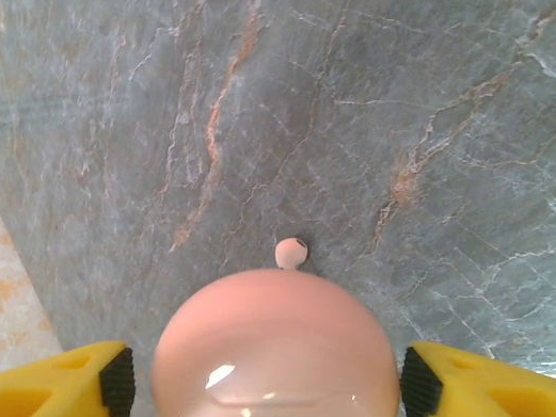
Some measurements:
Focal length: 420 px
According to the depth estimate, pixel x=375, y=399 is 79 mm from the camera.
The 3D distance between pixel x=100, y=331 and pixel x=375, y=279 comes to 346 mm.
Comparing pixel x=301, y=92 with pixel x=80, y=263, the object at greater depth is pixel x=80, y=263.
